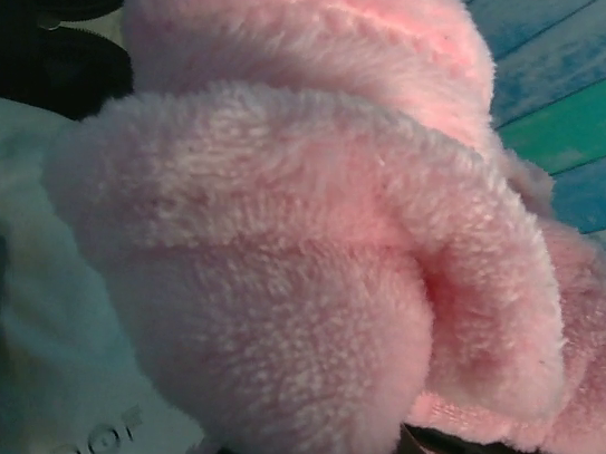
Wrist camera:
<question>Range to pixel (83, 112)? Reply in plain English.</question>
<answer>I'd estimate 28.7 centimeters.</answer>
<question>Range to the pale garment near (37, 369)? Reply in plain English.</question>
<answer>I'd estimate 20.8 centimeters.</answer>
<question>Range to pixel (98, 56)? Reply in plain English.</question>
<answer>I'd estimate 26.3 centimeters.</answer>
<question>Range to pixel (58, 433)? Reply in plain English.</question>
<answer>I'd estimate 20.8 centimeters.</answer>
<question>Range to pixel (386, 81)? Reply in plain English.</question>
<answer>I'd estimate 7.4 centimeters.</answer>
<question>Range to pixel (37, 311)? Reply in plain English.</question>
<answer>I'd estimate 21.2 centimeters.</answer>
